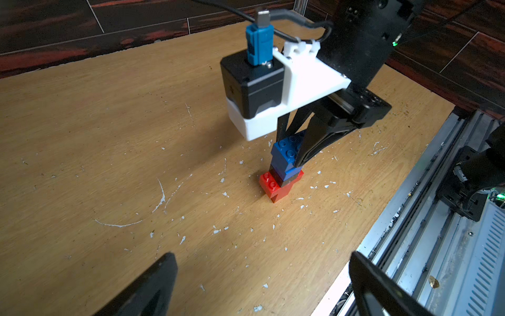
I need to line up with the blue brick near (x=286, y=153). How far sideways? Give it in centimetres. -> 3.4 centimetres to the right.
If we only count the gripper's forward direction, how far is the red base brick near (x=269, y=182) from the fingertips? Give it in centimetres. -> 15.5 centimetres.
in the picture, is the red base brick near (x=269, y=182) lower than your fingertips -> No.
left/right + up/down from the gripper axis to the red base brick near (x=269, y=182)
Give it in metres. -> 0.018 metres to the right and 0.057 metres down.
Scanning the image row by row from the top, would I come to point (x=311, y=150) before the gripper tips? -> Yes.
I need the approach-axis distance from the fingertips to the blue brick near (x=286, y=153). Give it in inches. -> 5.1 inches.
